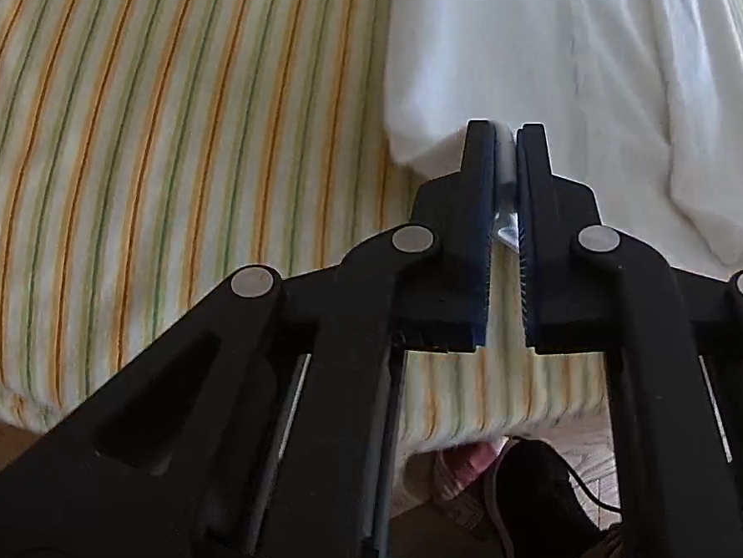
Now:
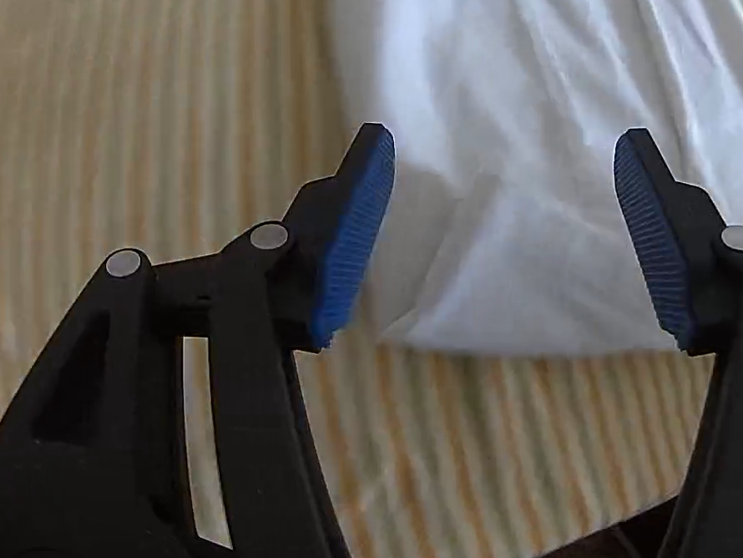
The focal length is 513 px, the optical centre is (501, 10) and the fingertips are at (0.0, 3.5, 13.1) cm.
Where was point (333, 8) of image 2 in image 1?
out of view
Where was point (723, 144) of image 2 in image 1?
[696, 96]
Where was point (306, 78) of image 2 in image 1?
out of view
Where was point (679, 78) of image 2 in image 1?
[670, 28]
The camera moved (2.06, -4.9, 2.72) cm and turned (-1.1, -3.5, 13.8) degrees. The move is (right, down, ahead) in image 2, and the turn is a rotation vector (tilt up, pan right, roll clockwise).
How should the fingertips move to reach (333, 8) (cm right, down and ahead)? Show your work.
Match in image 1: out of view, so can't triangulate
Depth ~ 17.4 cm
Right of the camera ~ -5.9 cm
Down from the camera ~ -0.1 cm
Offset = (right, down, depth) - fingertips = (-5.9, -0.1, 17.4) - (0.0, 3.5, 13.1) = (-5.9, -3.6, 4.3) cm
Between the fingers? no
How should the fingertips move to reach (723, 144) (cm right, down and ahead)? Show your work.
Match in image 1: (696, 96)
Lens distortion: too large to triangulate
Depth ~ 21.5 cm
Right of the camera ~ 10.2 cm
Down from the camera ~ 6.2 cm
Offset = (right, down, depth) - fingertips = (10.2, 6.2, 21.5) - (0.0, 3.5, 13.1) = (10.2, 2.7, 8.4) cm
Between the fingers? no
